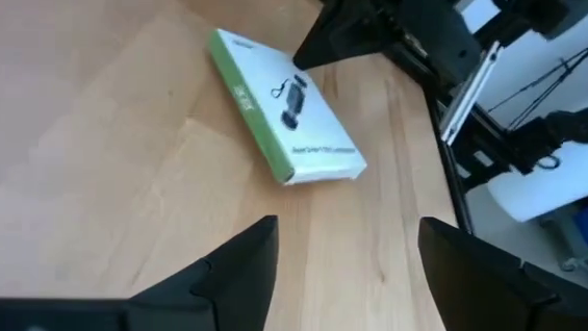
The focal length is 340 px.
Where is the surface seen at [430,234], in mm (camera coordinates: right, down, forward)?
(38, 19, 92)

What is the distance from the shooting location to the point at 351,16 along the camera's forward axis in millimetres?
253

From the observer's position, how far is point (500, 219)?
8.836 ft

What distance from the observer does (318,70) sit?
332 millimetres

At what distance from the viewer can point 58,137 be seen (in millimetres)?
148

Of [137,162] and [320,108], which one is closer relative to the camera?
[137,162]

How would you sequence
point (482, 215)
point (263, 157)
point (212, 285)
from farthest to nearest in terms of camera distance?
1. point (482, 215)
2. point (263, 157)
3. point (212, 285)

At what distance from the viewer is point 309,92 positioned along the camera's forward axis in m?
0.264

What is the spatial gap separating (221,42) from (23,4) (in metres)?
0.101

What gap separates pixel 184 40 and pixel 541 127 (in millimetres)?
619

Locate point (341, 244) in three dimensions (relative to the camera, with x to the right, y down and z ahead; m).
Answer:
(0.032, 0.052, 0.219)

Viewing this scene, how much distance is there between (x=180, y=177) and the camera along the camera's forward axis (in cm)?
17.4

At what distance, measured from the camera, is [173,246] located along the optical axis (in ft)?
0.500

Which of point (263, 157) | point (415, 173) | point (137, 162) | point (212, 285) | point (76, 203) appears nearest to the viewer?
point (212, 285)

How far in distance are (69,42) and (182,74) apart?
0.194ft

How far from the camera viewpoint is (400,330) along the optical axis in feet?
0.687

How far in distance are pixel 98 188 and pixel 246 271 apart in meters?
0.105

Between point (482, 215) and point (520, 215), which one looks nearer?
point (482, 215)

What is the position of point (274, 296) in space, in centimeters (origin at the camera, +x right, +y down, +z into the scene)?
(-1.0, 6.6, 16.9)

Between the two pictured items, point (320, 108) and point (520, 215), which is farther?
point (520, 215)

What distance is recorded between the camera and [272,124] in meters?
0.201

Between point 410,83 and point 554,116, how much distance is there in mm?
293

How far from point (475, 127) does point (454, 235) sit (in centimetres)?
54.1
